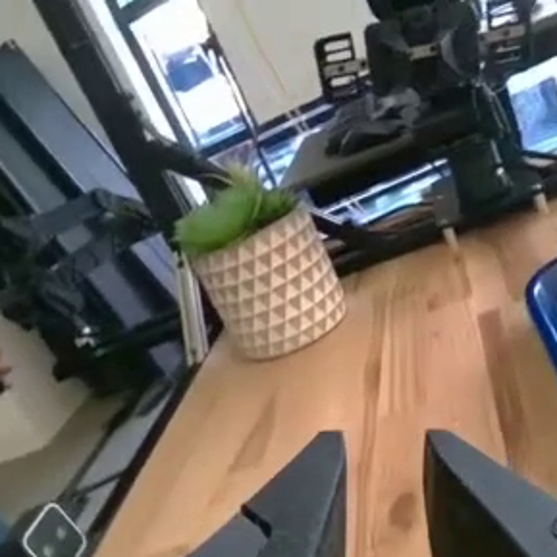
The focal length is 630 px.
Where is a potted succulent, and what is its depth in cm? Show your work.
Position in the image: (249, 238)
Opposite edges: (221, 189), (309, 343)
Span in the image = √((309 − 221)² + (343 − 189)²) = 177 px
Actual span ≈ 17.9 cm
Distance = focal length × actual span ÷ span in the image = 630 × 17.9 ÷ 177 = 63.7 cm
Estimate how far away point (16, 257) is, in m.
0.87
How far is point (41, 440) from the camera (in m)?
2.88
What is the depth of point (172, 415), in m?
0.64
